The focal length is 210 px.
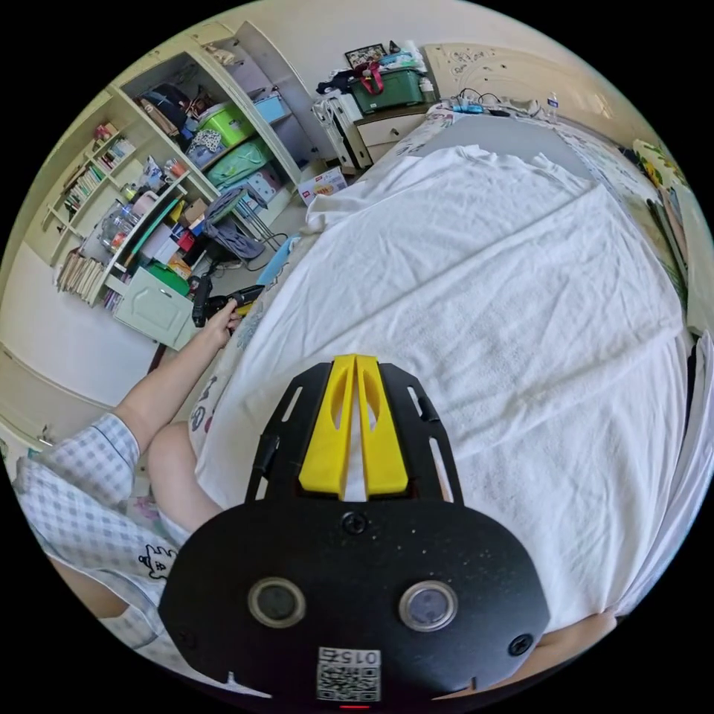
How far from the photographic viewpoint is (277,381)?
0.742ft

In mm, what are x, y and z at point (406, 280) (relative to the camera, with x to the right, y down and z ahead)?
(51, -95, 220)

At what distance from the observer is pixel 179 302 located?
144.1cm

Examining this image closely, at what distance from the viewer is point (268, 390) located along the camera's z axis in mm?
225

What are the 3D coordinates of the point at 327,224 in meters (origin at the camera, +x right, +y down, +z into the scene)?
(-0.059, -0.254, 0.326)

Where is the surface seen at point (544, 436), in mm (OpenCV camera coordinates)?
(152, 58, 128)

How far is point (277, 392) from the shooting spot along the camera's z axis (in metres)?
0.220

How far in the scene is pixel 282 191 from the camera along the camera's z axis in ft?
5.846

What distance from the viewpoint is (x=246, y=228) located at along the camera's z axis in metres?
1.618

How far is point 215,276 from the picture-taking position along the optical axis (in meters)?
1.895

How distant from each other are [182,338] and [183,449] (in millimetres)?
1998

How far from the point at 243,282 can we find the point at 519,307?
1942 mm

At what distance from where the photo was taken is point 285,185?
1.780 m

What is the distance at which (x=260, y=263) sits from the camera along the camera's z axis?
1.576m
